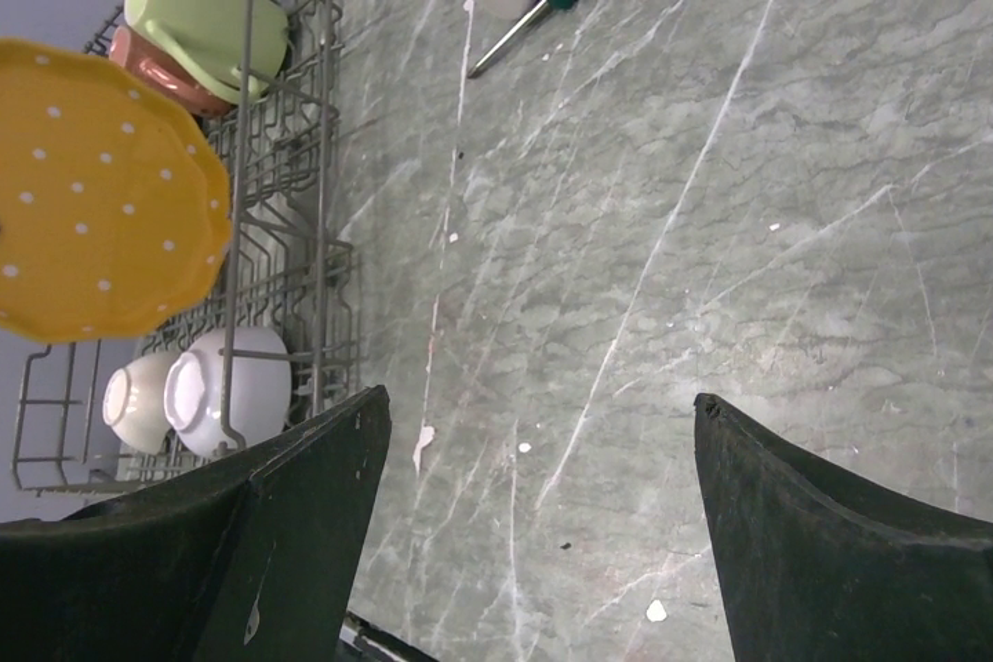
how far do the fingers have to go forward to get to the yellow plate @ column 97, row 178
Round it.
Answer:
around 26cm
Determine the left-right offset of the yellow plate from the fingertips. Round it.
Answer:
31cm left
